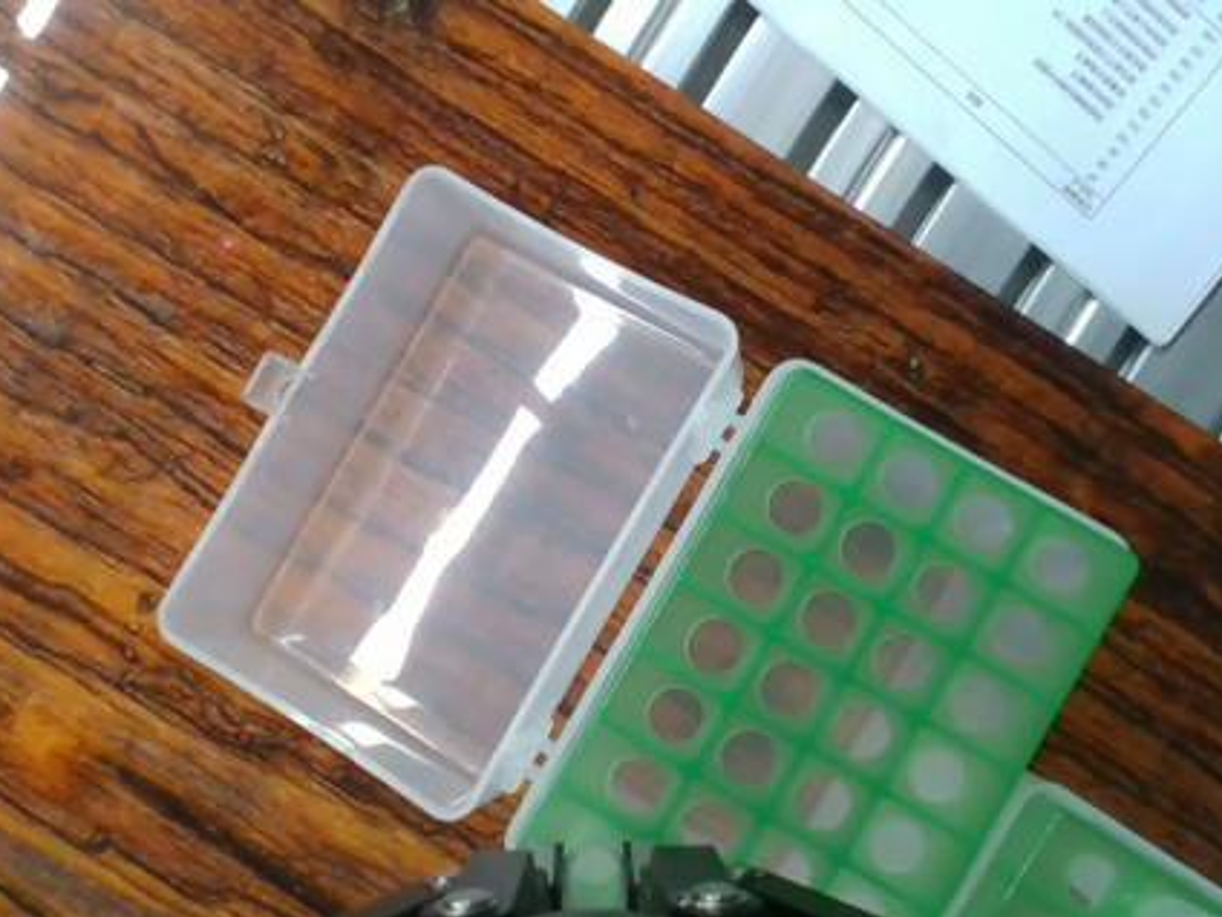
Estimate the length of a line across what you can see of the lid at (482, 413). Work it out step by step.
Physical size ≈ 16.6 cm
Opposite edges: (305, 725), (578, 246)
Size in pixels = √((578 - 305)² + (725 - 246)²) = 551 px
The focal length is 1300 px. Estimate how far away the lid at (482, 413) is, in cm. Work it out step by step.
Distance = focal length × physical size / size in pixels = 1300 × 16.6 / 551 = 39.2 cm
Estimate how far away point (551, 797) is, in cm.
27.0
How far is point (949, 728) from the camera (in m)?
0.275
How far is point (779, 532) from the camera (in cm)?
27.3
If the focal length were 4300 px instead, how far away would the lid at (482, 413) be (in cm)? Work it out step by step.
Distance = focal length × physical size / size in pixels = 4300 × 16.6 / 551 = 129.5 cm
